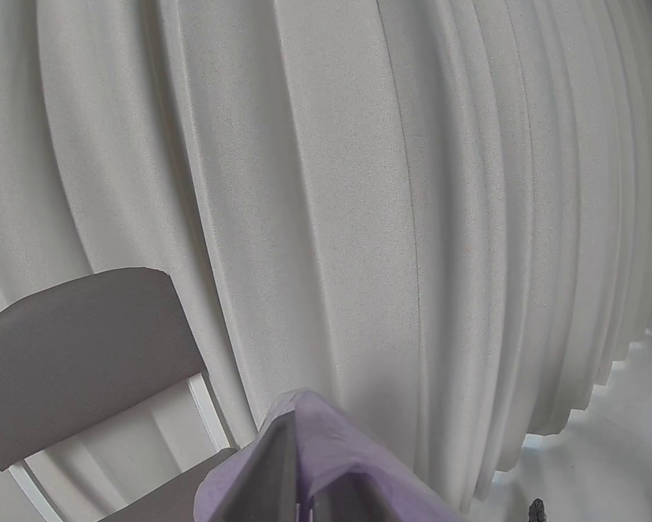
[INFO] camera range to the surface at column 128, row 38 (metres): 0.275
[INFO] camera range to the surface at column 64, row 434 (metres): 0.289
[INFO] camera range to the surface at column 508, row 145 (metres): 0.444
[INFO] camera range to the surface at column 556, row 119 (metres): 0.506
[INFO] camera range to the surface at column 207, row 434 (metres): 0.539
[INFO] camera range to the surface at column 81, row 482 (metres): 0.360
